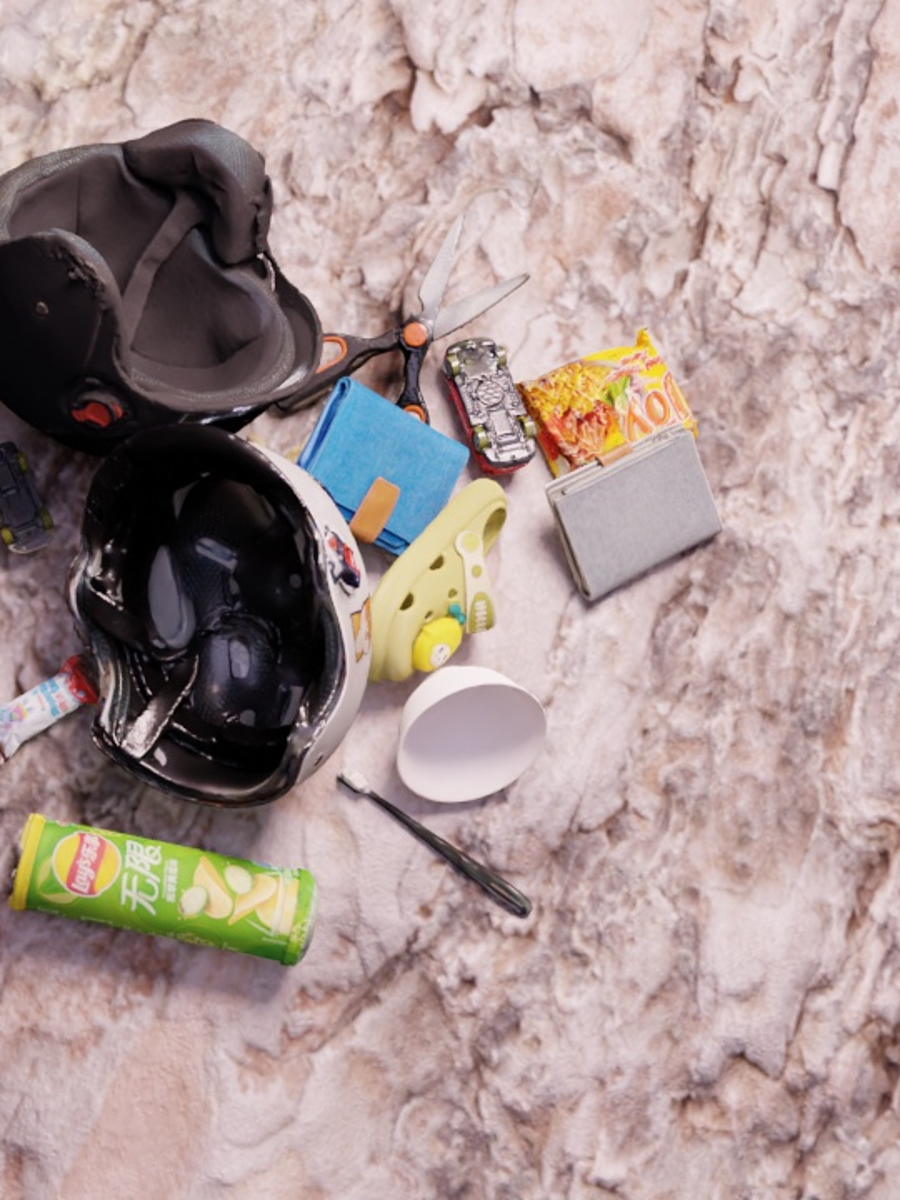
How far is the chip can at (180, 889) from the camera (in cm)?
111.6
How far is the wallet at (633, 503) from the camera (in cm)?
122.6
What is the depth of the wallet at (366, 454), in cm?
118.4
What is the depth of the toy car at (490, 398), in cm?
124.4
